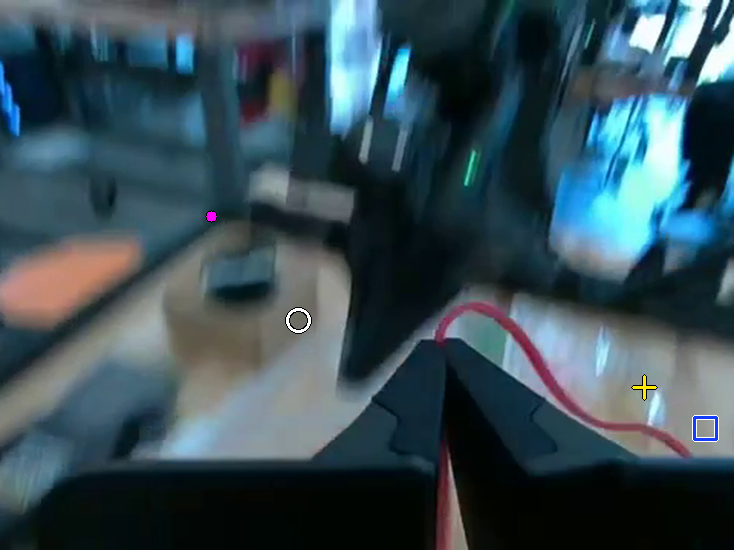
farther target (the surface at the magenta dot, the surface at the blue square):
the surface at the magenta dot
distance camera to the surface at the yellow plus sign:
45 cm
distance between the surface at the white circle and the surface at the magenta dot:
26 cm
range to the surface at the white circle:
49 cm
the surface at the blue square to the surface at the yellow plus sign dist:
6 cm
